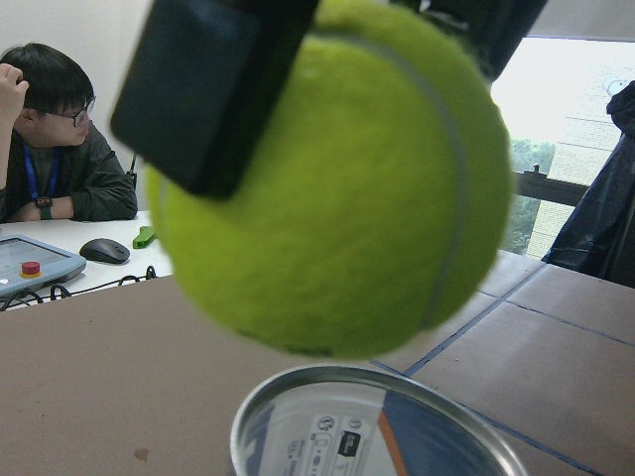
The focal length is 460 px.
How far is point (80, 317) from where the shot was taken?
570 millimetres

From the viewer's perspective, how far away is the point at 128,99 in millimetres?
79

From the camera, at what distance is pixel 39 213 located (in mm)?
1216

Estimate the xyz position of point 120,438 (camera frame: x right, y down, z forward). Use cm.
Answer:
(-16.6, 16.7, 38.8)

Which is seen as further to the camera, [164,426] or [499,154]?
[164,426]

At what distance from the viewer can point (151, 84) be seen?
0.250 ft

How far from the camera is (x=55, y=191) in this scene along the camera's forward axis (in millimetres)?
1278

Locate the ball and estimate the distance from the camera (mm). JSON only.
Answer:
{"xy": [337, 189], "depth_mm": 80}

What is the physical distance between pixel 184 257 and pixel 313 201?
0.100 feet

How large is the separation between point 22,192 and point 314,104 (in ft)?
4.57

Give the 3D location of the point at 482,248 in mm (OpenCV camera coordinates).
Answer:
(34, 2, 95)

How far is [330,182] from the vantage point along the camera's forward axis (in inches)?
3.16

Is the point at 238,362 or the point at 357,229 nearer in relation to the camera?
the point at 357,229

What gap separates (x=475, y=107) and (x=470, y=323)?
69.2 centimetres

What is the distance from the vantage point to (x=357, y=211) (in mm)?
81

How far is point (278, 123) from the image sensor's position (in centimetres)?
8.1

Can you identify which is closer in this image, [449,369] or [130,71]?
[130,71]

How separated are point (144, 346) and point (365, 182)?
0.51 m
